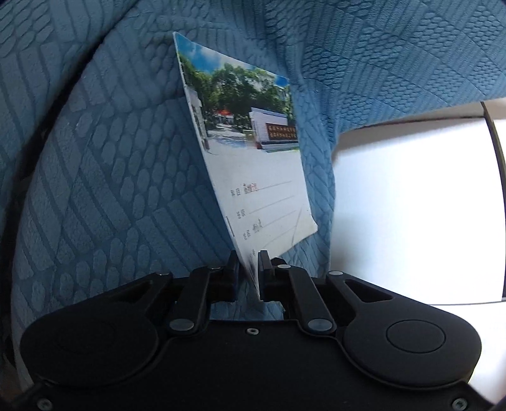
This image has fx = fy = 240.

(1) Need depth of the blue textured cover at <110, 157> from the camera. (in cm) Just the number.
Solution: 10.3
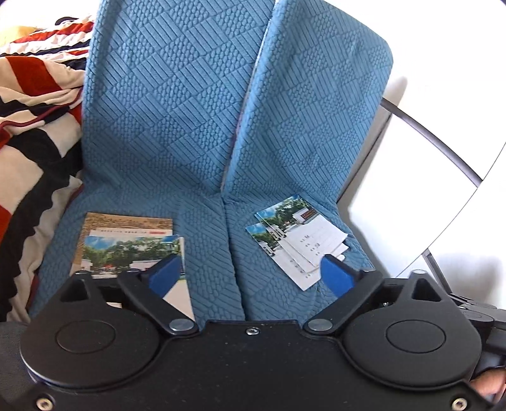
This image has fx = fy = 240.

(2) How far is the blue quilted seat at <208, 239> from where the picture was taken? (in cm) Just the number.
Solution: 47.2
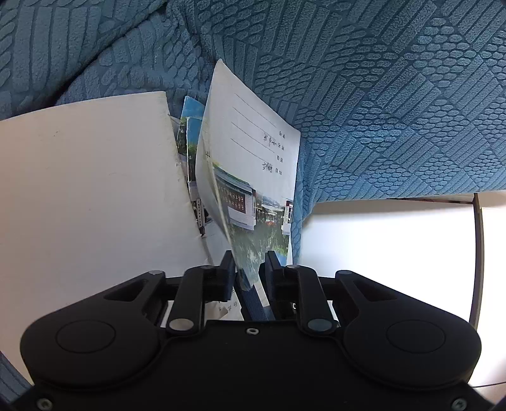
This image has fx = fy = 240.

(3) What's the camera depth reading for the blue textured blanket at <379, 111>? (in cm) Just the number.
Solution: 20.4
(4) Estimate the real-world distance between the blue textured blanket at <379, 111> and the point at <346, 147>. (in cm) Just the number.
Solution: 6.6
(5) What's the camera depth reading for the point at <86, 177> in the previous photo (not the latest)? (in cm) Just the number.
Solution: 46.4
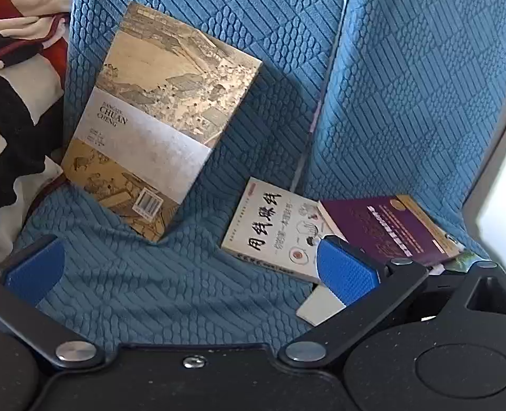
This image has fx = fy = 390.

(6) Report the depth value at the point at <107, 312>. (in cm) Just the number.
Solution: 40.9
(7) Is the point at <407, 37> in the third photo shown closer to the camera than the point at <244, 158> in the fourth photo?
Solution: Yes.
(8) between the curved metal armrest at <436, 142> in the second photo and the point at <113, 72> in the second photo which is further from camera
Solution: curved metal armrest at <436, 142> in the second photo
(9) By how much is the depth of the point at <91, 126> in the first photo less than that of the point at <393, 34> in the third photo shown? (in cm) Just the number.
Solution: 3.5
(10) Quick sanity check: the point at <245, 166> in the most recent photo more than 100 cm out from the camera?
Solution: No.
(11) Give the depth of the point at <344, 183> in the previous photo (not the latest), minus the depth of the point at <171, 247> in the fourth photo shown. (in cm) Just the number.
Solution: -18.5
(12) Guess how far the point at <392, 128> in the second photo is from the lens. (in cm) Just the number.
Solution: 61.4
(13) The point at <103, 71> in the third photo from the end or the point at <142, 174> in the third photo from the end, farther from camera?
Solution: point at <142, 174> in the third photo from the end
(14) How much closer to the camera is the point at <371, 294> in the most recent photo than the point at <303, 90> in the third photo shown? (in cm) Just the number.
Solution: 11.9
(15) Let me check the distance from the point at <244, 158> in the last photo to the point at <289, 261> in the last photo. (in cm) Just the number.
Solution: 18.4
